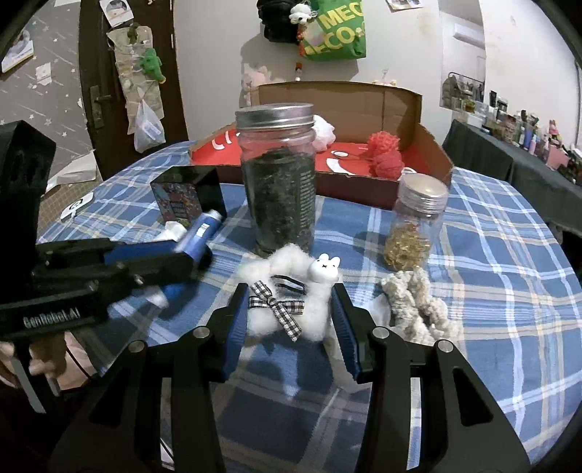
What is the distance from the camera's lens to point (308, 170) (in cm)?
15.7

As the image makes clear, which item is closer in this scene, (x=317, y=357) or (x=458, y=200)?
(x=317, y=357)

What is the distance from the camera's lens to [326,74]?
1039 mm

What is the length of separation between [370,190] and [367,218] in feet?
0.11

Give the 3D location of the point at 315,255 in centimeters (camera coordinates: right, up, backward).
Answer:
(2.4, -2.2, -20.3)

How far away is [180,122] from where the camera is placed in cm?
145.3

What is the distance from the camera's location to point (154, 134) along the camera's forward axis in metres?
1.10

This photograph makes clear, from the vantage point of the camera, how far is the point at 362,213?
0.24 metres

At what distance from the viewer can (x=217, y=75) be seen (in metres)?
1.21

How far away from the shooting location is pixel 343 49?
785 mm

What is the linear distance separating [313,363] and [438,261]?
5.98 inches

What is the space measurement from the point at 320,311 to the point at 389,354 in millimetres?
49

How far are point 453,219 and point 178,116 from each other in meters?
1.81

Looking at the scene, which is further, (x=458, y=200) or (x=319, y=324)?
(x=458, y=200)

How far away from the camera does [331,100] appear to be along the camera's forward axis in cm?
41.6

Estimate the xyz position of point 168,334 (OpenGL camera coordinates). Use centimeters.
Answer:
(-9.2, -7.8, -14.0)

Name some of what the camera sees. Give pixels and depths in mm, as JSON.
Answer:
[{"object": "tall jar", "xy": [278, 182], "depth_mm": 154}, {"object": "small jar", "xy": [415, 226], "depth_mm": 150}, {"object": "white fluffy alpaca toy", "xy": [291, 309], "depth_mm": 108}, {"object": "open cardboard box", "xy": [429, 146], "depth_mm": 280}]

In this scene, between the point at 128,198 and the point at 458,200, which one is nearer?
the point at 458,200
